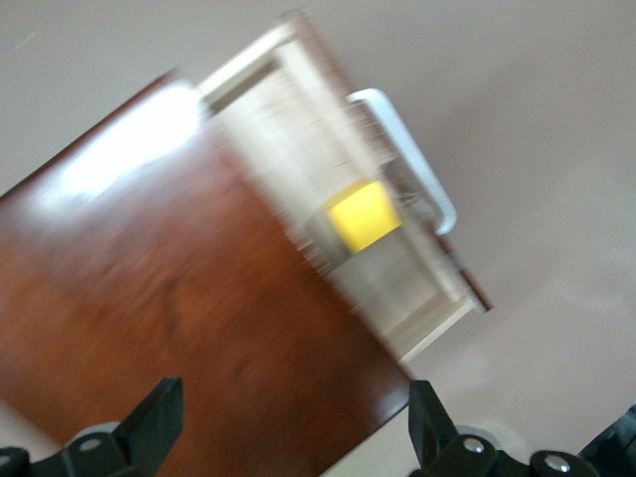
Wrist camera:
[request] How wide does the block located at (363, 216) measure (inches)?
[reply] Approximately 2.3 inches.
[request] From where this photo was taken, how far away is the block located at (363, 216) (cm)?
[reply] Its depth is about 35.8 centimeters.
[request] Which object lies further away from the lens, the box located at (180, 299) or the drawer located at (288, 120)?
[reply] The drawer, by depth.
